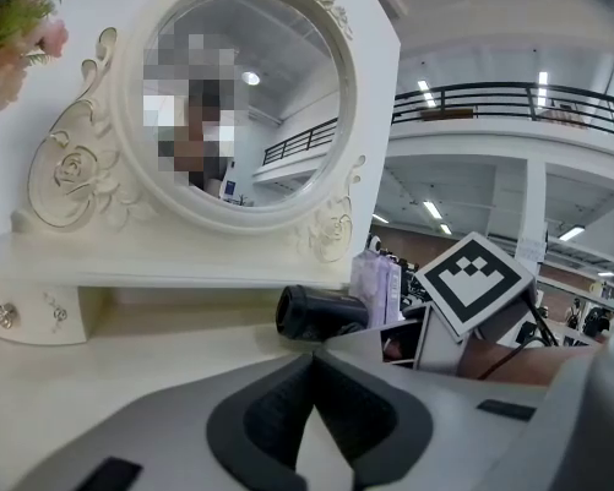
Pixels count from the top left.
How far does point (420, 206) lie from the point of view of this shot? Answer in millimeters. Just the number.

4102

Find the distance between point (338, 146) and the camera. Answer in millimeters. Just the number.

433

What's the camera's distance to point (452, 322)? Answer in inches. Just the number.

3.6

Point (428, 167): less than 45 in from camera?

no

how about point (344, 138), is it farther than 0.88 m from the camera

no

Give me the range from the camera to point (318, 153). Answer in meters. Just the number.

3.658

